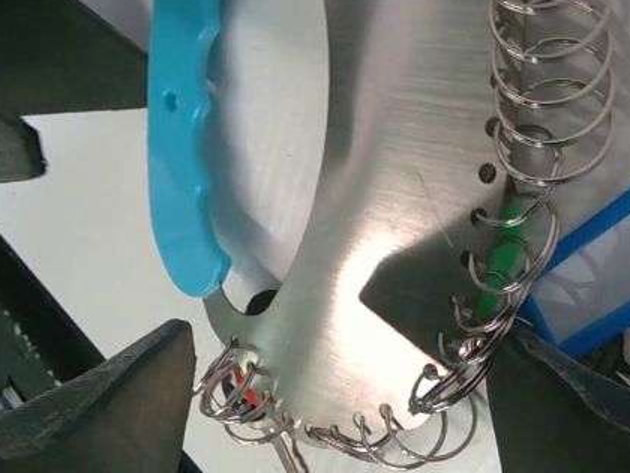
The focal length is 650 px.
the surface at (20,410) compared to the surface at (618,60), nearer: the surface at (20,410)
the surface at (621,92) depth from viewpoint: 0.120 m
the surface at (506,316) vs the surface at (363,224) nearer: the surface at (506,316)
